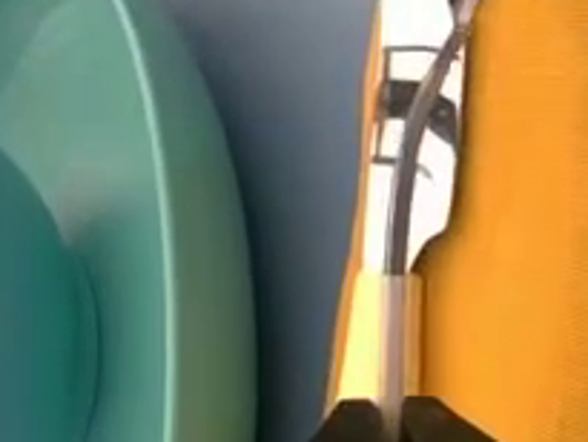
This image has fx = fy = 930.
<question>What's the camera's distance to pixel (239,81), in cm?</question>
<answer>23.4 cm</answer>
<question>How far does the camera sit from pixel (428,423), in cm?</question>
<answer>9.4 cm</answer>
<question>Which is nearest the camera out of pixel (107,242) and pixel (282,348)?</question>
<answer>pixel (282,348)</answer>
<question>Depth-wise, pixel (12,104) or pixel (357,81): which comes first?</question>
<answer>pixel (357,81)</answer>
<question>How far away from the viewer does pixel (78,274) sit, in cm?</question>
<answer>25.6 cm</answer>
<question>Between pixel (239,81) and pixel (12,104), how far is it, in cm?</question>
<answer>11.3 cm</answer>
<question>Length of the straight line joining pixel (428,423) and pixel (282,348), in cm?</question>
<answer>10.7 cm</answer>
